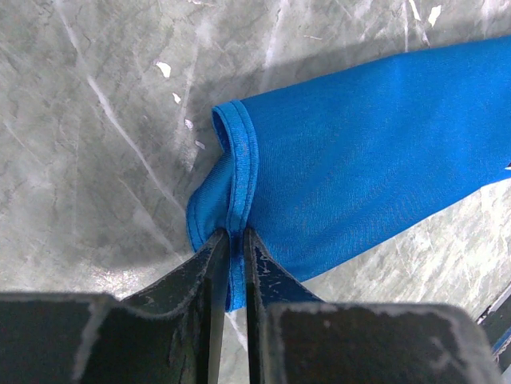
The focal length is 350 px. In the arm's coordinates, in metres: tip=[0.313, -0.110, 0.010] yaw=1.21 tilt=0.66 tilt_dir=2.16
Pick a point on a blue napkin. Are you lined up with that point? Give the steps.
Blue napkin: at (358, 148)
Spot straight below the gripper: (231, 230)
Error right in the image ≈ 0.050 m
Error up in the image ≈ 0.036 m
Image right, in the arm's axes = (cos(yaw), sin(yaw)) = (cos(1.21), sin(1.21)) = (0.353, 0.936)
Image up, in the arm's axes = (-sin(yaw), cos(yaw)) = (-0.936, 0.353)
Move = error right × image right + error up × image up = 0.050 × (0.353, 0.936) + 0.036 × (-0.936, 0.353) = (-0.016, 0.060) m
Target = tip + move = (0.313, -0.110) + (-0.016, 0.060) = (0.297, -0.050) m
Length of the move = √((-0.016)² + 0.060²) = 0.062 m
Lined up (within 0.02 m)? 0.062 ≥ 0.02, so no
